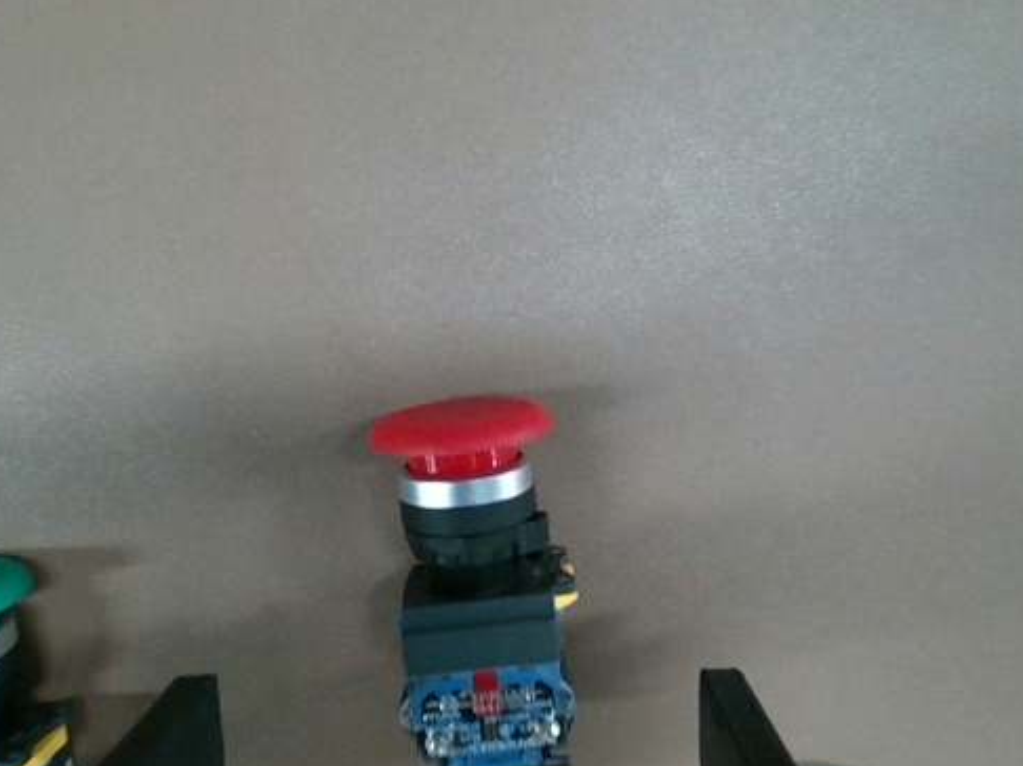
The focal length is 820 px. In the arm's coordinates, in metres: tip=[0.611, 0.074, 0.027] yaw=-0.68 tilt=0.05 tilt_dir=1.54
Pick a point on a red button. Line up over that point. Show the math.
Red button: pixel (462, 575)
Where the gripper would land: (463, 673)
Gap right in the picture ≈ -0.001 m
Gap up in the picture ≈ 0.020 m
Picture right, in the arm's axes = (cos(yaw), sin(yaw)) = (cos(-0.68), sin(-0.68)) = (0.778, -0.629)
Picture up, in the arm's axes = (-sin(yaw), cos(yaw)) = (0.629, 0.778)
Move = gap right × picture right + gap up × picture up = -0.001 × (0.778, -0.629) + 0.020 × (0.629, 0.778) = (0.012, 0.016) m
New position = tip + move = (0.611, 0.074) + (0.012, 0.016) = (0.623, 0.090) m
Length of the move = √(0.012² + 0.016²) = 0.02000 m
Lined up already (within 0.02 m)? 0.02000 ≥ 0.02, so no
